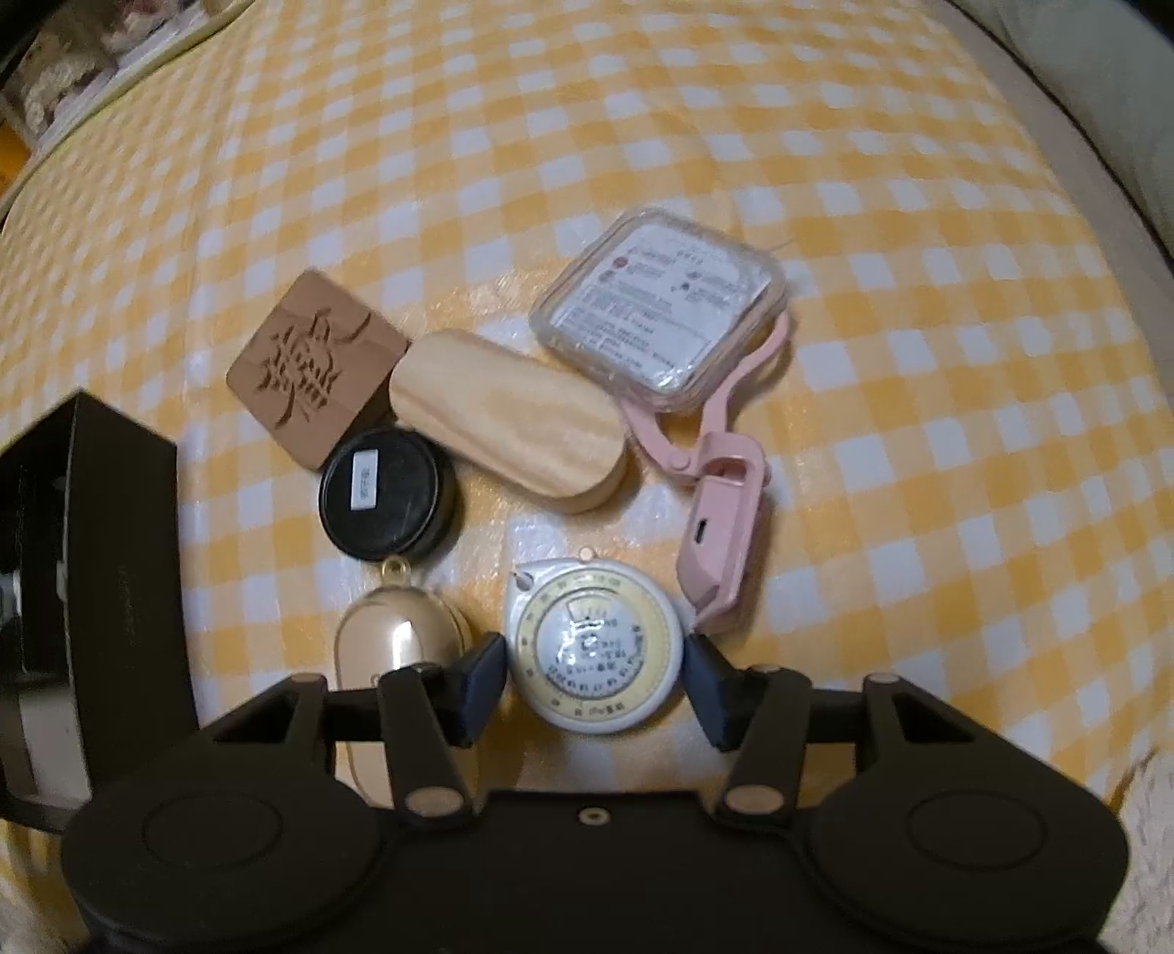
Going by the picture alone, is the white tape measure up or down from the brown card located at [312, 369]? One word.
down
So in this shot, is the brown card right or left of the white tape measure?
left
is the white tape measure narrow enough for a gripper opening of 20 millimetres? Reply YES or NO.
NO
